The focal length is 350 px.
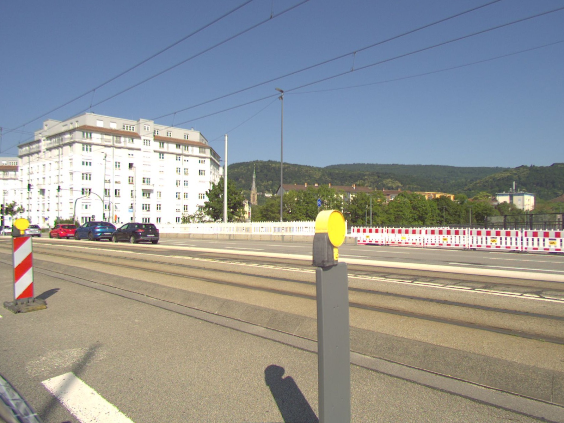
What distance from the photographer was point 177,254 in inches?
549

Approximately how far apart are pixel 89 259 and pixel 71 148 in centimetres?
6964

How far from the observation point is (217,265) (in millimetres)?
9732

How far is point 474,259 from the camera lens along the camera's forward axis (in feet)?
43.0

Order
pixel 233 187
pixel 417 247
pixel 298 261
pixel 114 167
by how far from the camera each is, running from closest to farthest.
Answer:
pixel 298 261 → pixel 417 247 → pixel 233 187 → pixel 114 167

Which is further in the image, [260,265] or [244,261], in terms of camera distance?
[244,261]

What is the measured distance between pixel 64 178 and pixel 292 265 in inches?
3008

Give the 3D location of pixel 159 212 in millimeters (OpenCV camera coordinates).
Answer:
(-27536, 196, 78796)

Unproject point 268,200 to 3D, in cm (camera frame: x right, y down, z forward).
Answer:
(-296, -243, 7627)

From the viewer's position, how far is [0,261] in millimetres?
12874

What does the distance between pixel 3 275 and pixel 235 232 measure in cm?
1987

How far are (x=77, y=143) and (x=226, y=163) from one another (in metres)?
49.8

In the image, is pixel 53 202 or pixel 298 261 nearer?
pixel 298 261

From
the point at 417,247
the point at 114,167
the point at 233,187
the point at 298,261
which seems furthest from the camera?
the point at 114,167

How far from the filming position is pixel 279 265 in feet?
31.7

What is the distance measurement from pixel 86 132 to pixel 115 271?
72.3 metres

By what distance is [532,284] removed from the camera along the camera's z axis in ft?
22.5

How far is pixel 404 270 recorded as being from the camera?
8.79 meters

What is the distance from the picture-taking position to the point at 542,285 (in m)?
6.71

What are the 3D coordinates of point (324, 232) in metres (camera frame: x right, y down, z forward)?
(2.79, 1.35, 22.87)

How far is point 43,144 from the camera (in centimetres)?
7817

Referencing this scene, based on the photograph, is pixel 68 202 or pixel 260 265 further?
pixel 68 202

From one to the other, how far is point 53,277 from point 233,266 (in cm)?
458
